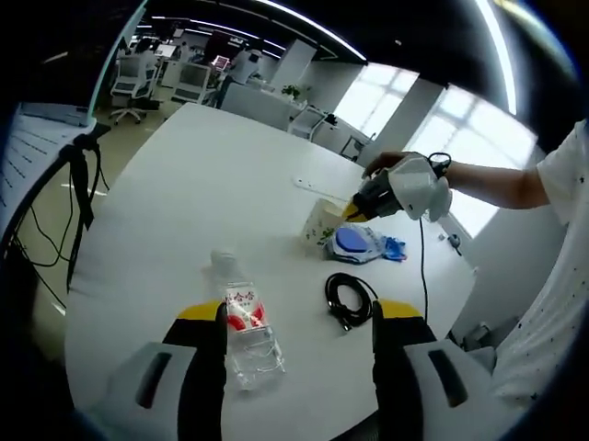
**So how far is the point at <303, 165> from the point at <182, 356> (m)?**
0.73 metres

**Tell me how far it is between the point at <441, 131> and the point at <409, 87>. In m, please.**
1.10 metres

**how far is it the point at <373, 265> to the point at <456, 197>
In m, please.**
2.44 metres

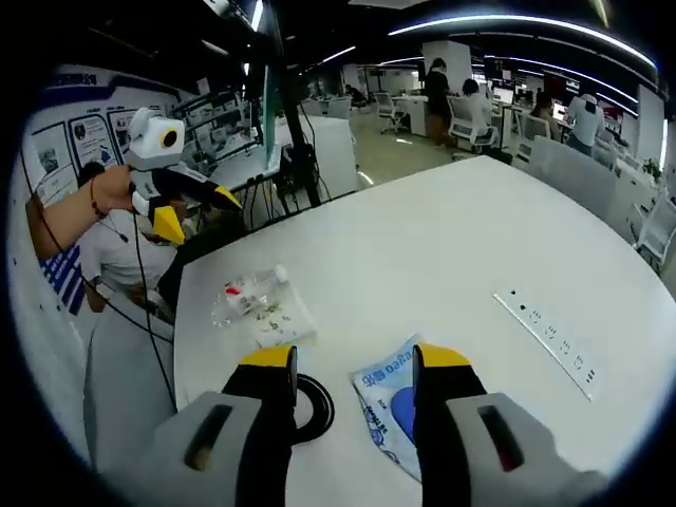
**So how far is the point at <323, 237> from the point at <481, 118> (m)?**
2.69 metres

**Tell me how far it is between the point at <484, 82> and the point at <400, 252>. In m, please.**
3.66 metres

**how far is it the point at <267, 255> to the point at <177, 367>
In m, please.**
0.32 metres

